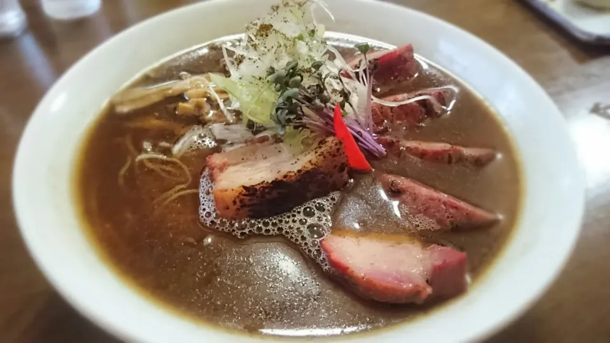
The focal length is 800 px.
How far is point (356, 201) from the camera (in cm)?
34.2
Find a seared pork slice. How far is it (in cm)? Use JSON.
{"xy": [395, 267], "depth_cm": 31.2}
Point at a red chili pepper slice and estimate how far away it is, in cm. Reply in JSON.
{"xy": [349, 142], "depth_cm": 34.7}
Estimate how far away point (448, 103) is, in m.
0.396
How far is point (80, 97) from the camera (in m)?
0.373
